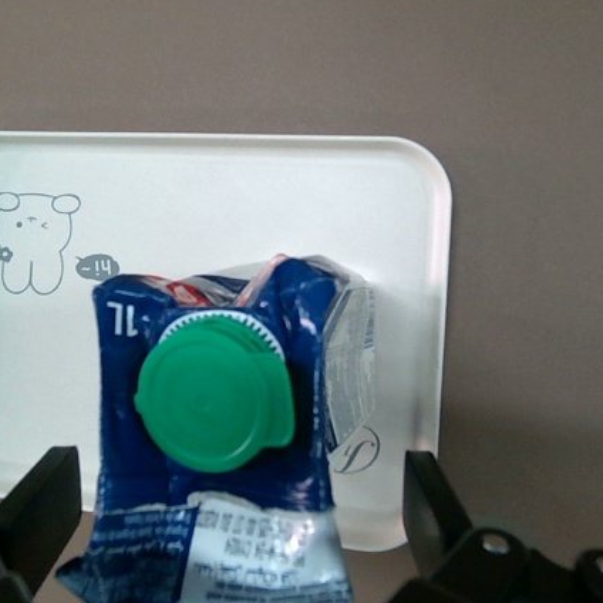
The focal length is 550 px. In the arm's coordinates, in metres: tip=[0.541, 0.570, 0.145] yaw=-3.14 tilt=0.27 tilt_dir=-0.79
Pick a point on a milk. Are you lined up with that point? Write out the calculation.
Milk: at (216, 406)
Spot straight below the gripper: (247, 464)
Error right in the image ≈ 0.007 m, ignoring height (the point only appears left of the landing spot because of the viewpoint)
Error up in the image ≈ 0.027 m
Image right, in the arm's axes = (cos(yaw), sin(yaw)) = (cos(-3.14), sin(-3.14)) = (-1.000, -0.002)
Image up, in the arm's axes = (-sin(yaw), cos(yaw)) = (0.002, -1.000)
Move = error right × image right + error up × image up = 0.007 × (-1.000, -0.002) + 0.027 × (0.002, -1.000) = (-0.007, -0.027) m
Goal = tip + move = (0.541, 0.570) + (-0.007, -0.027) = (0.534, 0.543) m
Length of the move = √((-0.007)² + (-0.027)²) = 0.028 m
Lined up (within 0.02 m)? 0.028 ≥ 0.02, so no
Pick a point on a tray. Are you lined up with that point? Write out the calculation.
Tray: at (196, 192)
Spot straight below the gripper: (247, 464)
Error right in the image ≈ -0.066 m
Error up in the image ≈ 0.113 m
Image right, in the arm's axes = (cos(yaw), sin(yaw)) = (cos(-3.14), sin(-3.14)) = (-1.000, -0.002)
Image up, in the arm's axes = (-sin(yaw), cos(yaw)) = (0.002, -1.000)
Move = error right × image right + error up × image up = -0.066 × (-1.000, -0.002) + 0.113 × (0.002, -1.000) = (0.066, -0.113) m
Goal = tip + move = (0.541, 0.570) + (0.066, -0.113) = (0.607, 0.457) m
Length of the move = √(0.066² + (-0.113)²) = 0.131 m
Lined up (within 0.02 m)? 0.131 ≥ 0.02, so no
